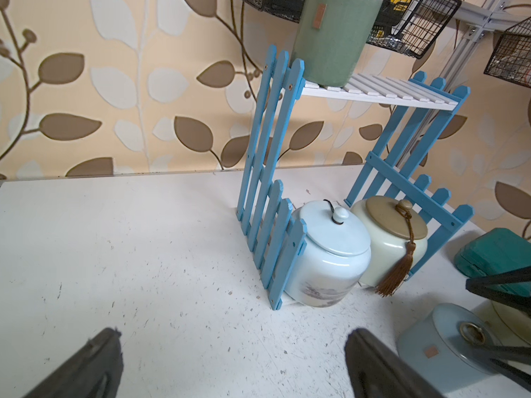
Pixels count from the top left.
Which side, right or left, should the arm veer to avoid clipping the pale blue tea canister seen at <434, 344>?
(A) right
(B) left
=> B
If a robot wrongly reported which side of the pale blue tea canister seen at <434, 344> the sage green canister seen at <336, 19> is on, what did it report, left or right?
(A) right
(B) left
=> A
